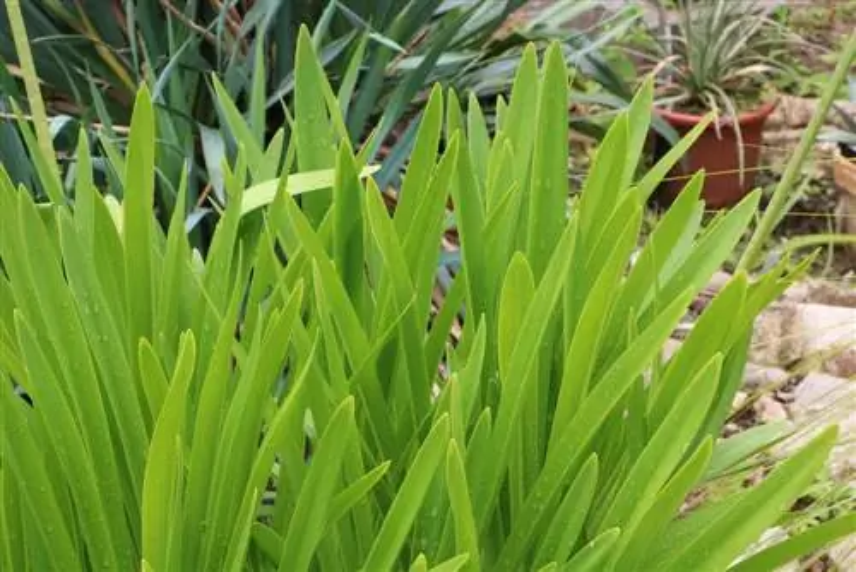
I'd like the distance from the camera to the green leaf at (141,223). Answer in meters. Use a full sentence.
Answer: In camera coordinates, the green leaf at (141,223) has a depth of 1.52 metres.
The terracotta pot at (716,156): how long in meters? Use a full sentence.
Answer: The maximum extent of the terracotta pot at (716,156) is roughly 0.22 metres.
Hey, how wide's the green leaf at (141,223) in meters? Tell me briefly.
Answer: The width of the green leaf at (141,223) is 0.02 metres.
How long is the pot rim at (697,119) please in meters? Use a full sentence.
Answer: The true length of the pot rim at (697,119), not its pixel size, is 0.18 metres.
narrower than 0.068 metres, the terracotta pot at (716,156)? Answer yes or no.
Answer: No
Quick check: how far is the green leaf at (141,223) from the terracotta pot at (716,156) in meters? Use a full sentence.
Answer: The green leaf at (141,223) and the terracotta pot at (716,156) sit about 1.54 metres from each other.
